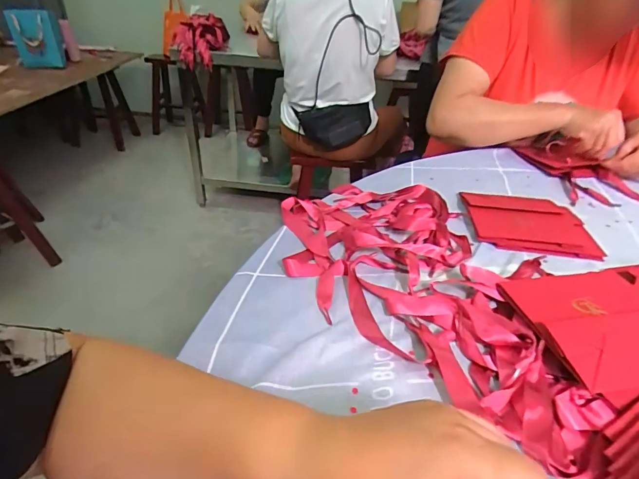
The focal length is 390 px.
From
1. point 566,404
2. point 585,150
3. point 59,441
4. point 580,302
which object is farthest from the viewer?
point 585,150

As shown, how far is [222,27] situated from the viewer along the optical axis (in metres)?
1.920

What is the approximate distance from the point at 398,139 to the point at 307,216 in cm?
193.2

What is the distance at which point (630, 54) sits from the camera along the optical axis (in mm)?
766

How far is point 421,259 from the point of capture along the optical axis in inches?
19.18

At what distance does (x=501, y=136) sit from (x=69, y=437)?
816mm

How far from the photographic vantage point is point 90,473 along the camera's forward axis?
9.22 inches

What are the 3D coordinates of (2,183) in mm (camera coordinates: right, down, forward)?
(-1339, -235, 1636)

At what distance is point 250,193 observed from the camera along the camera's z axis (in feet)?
7.445

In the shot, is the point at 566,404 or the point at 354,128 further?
the point at 354,128

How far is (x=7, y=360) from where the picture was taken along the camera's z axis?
0.224 metres

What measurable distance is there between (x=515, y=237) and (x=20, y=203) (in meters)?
1.939

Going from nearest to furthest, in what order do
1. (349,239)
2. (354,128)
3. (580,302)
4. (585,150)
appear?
(580,302)
(349,239)
(585,150)
(354,128)

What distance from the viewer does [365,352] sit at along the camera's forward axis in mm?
368

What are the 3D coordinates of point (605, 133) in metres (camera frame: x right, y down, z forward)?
(0.502, -0.187, 0.680)

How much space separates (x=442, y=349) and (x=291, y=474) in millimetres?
221

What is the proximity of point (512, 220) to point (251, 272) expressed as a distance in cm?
37.1

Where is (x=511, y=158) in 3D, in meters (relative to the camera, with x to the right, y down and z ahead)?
(0.388, -0.163, 0.783)

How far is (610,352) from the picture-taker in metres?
0.341

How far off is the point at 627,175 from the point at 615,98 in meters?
0.205

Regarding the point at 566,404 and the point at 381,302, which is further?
the point at 381,302

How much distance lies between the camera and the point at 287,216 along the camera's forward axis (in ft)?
1.760

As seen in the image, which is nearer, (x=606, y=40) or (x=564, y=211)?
(x=564, y=211)
